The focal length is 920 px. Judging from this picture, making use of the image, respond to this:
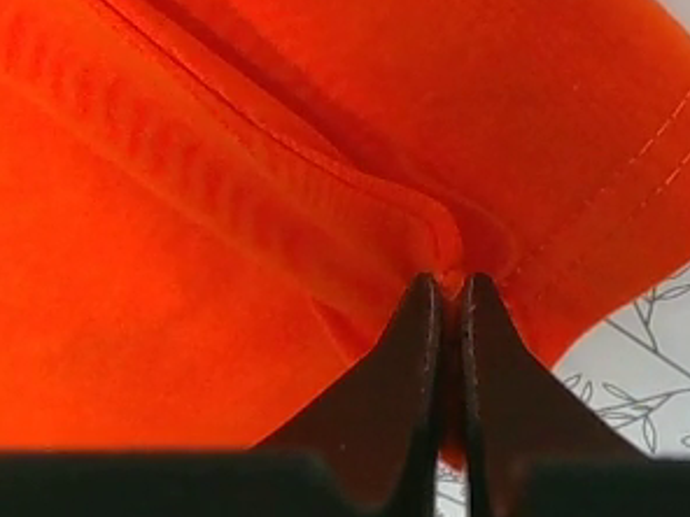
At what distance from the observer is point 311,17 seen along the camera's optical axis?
150mm

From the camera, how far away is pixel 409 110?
0.154 metres

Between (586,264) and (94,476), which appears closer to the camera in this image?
(94,476)

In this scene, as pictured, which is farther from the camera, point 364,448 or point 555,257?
point 555,257

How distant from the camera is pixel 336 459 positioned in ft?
0.260

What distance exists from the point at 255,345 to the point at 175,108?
0.164ft

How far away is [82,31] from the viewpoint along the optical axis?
6.01 inches

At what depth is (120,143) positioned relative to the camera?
16.1 cm

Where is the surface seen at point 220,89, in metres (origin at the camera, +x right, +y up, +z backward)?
(-0.020, 0.028, -0.155)

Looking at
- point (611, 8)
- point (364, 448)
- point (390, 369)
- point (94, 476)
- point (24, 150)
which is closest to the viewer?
point (94, 476)

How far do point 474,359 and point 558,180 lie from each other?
59 millimetres

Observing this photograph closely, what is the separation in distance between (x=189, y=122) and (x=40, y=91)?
1.04 inches

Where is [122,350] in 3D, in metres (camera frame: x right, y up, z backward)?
(-0.042, -0.017, -0.186)

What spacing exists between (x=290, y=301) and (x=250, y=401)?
0.082 feet

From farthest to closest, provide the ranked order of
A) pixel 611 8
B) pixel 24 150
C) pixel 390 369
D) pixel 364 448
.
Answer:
1. pixel 24 150
2. pixel 611 8
3. pixel 390 369
4. pixel 364 448

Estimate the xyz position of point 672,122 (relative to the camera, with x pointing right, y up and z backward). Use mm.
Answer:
(55, 23, -146)

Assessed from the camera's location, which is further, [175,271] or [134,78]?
[175,271]

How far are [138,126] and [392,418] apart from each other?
0.087 metres

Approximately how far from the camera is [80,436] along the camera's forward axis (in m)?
0.199

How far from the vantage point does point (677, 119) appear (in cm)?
14.6

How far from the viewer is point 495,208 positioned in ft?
0.518

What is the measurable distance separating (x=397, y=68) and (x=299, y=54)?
0.017 m

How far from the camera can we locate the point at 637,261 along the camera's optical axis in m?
0.157
